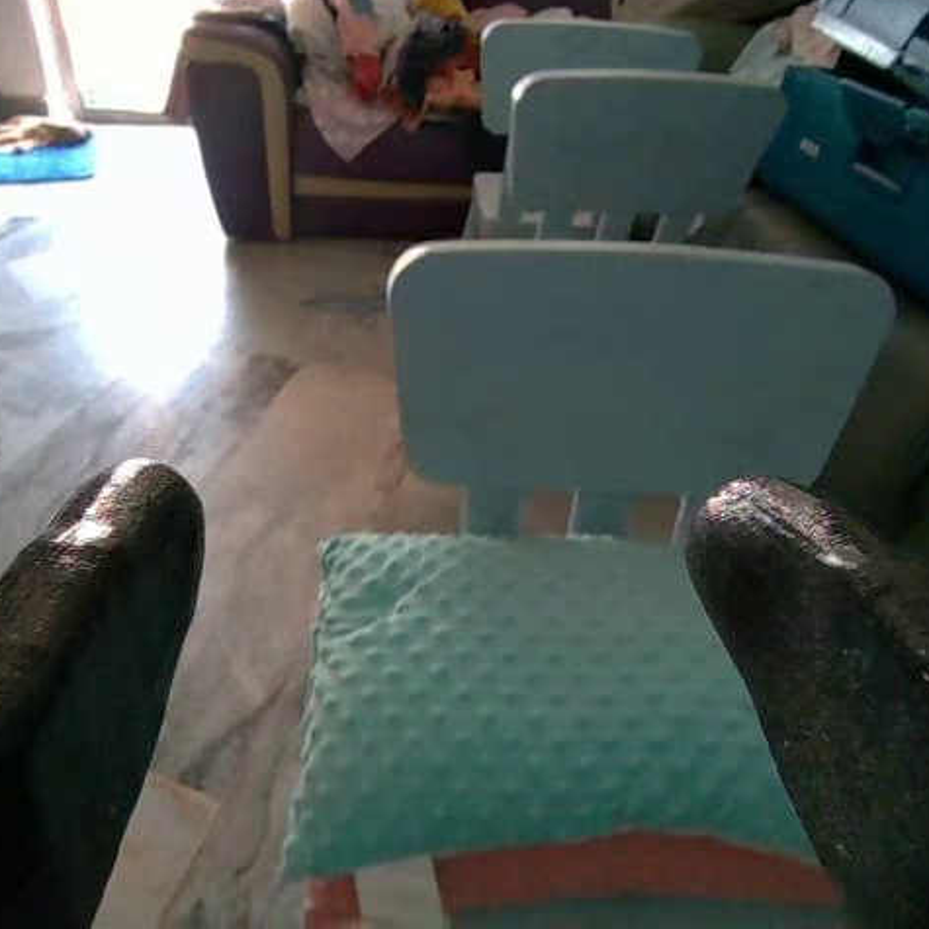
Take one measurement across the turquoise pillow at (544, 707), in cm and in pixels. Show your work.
Physical size ~ 21.1 cm
Endpoints: (539, 540), (548, 841)
Apparent size = sqrt((548 - 539)**2 + (841 - 540)**2) = 301 px
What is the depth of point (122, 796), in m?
0.079
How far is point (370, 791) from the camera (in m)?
0.468
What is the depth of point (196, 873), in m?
0.830
